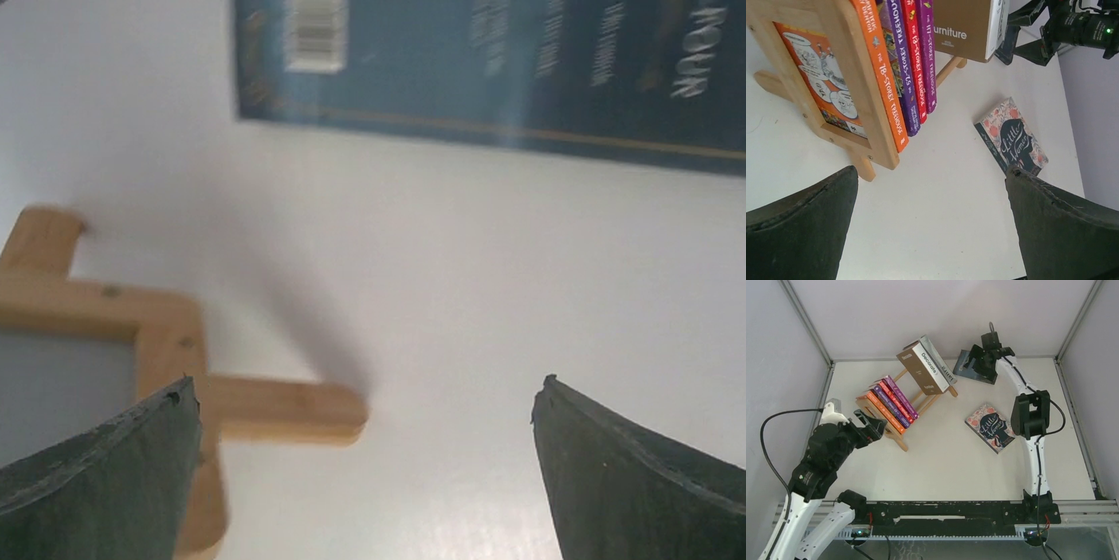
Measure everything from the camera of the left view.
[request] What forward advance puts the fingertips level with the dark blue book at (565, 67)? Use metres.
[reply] 0.092
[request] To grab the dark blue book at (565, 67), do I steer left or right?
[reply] right
